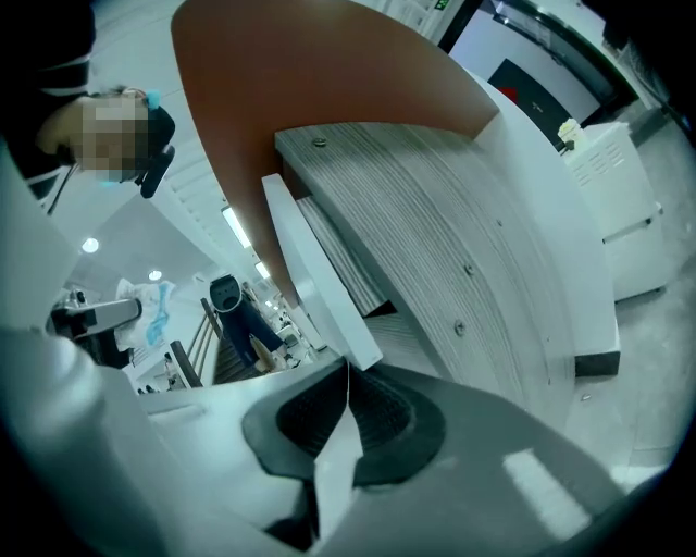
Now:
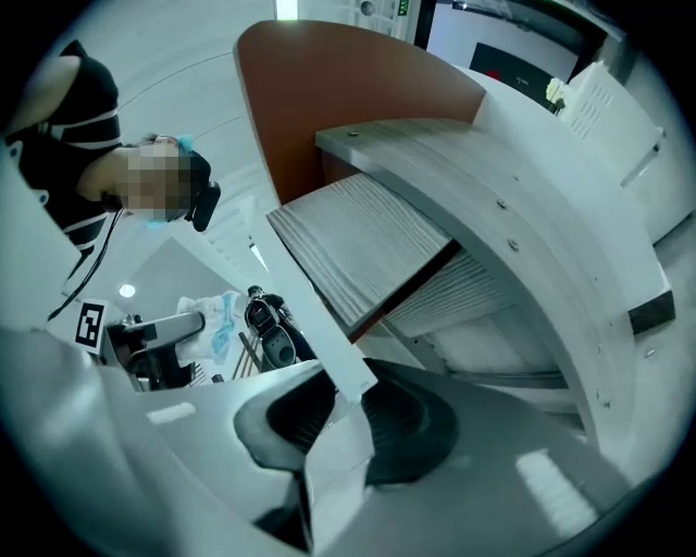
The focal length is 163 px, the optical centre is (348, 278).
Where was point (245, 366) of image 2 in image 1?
[204, 333]
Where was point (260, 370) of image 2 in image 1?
[220, 339]
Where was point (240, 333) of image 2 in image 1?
[203, 300]
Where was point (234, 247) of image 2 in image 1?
[205, 209]
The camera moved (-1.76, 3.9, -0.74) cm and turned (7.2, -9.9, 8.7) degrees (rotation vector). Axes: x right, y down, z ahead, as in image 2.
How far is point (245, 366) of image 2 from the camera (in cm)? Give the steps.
Match in image 1: (204, 333)
Lens distortion: too large to triangulate
Estimated depth: about 328.0 cm
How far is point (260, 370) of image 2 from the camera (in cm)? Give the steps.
Match in image 1: (220, 339)
Lens distortion: too large to triangulate
Estimated depth: about 360.0 cm
